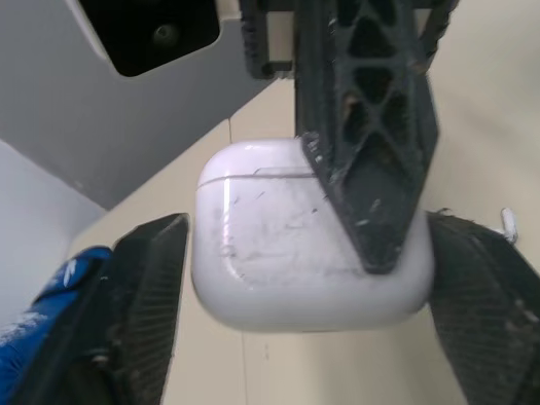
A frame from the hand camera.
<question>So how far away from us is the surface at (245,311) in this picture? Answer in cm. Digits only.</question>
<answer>8.1</answer>
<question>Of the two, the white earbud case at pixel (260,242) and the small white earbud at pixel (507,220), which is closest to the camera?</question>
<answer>white earbud case</answer>
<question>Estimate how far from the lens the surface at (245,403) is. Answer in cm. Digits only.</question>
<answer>28.0</answer>
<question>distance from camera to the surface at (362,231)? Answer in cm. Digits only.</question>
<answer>8.0</answer>
